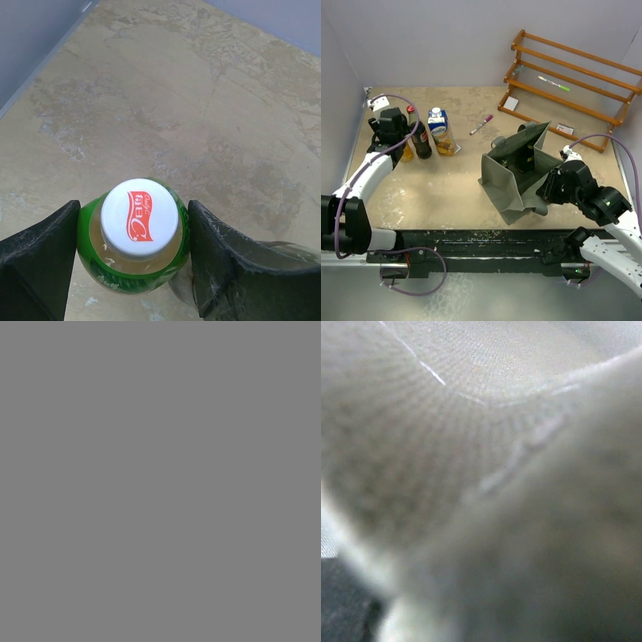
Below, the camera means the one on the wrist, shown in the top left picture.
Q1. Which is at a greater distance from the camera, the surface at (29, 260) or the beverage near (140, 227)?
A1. the beverage near (140, 227)

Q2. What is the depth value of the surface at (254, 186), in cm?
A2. about 33.9 centimeters

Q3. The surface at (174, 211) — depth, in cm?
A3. about 11.2 centimeters

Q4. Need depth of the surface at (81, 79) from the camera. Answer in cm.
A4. about 35.7 centimeters

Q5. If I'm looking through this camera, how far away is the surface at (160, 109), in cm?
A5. about 35.7 centimeters

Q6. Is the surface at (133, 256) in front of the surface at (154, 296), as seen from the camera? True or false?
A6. true

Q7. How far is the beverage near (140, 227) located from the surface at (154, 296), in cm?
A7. about 21.6 centimeters

